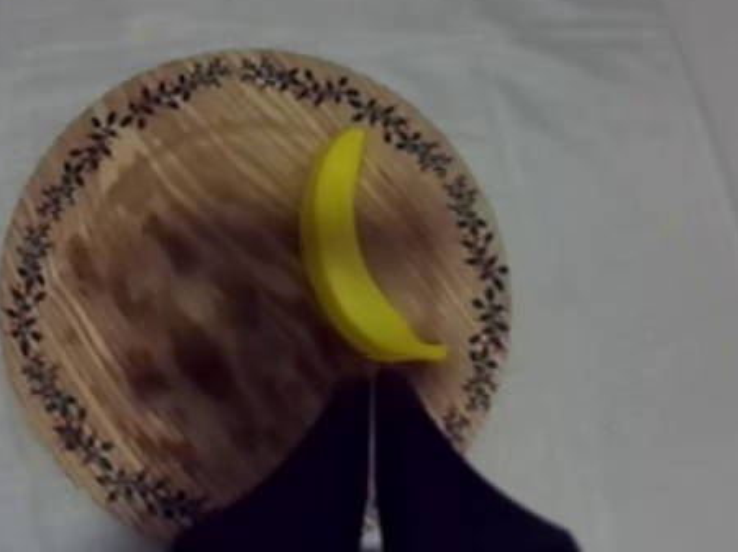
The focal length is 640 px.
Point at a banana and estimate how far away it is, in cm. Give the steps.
Position in the image: (366, 320)
Endpoints: (318, 160), (395, 360)
Size in pixels = √((395 − 318)² + (360 − 160)²) = 214 px
Physical size ≈ 12.1 cm
Depth = focal length × physical size / size in pixels = 640 × 12.1 / 214 = 36.2 cm
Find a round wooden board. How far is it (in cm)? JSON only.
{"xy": [179, 361], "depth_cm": 33.9}
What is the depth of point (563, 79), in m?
0.446
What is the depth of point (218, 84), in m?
0.374
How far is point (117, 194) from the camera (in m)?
0.348
